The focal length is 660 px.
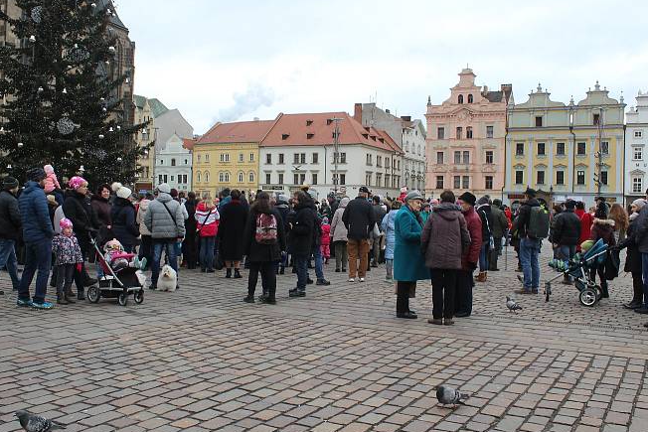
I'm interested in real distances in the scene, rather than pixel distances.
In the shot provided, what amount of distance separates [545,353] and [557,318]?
2.80 metres

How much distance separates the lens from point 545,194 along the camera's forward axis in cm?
7530

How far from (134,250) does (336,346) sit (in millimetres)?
6689

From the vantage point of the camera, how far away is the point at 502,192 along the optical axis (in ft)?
259

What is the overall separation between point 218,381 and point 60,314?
172 inches

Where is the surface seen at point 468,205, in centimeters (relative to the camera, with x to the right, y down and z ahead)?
(240, -18, 1104)

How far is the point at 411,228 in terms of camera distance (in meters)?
9.80

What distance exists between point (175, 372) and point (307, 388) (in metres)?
1.36

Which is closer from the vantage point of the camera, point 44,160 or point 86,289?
point 86,289

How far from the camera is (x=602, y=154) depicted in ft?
243

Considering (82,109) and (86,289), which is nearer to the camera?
(86,289)

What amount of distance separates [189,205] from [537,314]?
917 cm

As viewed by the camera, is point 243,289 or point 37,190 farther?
point 243,289

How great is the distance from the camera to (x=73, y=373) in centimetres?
620

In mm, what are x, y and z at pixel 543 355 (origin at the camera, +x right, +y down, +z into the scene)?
(2460, 1562, 7497)

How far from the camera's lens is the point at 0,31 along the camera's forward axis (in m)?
32.1

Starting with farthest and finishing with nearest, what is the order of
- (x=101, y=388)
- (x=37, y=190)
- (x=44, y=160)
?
(x=44, y=160) > (x=37, y=190) > (x=101, y=388)

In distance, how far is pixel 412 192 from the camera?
1049 cm

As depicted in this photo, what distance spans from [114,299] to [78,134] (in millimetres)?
10335

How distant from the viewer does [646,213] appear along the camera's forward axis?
414 inches

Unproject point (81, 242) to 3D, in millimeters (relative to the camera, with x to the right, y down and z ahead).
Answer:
(-4186, 462, 11358)

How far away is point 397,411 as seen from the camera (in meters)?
5.31

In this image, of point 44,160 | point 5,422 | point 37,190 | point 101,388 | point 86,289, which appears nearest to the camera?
point 5,422
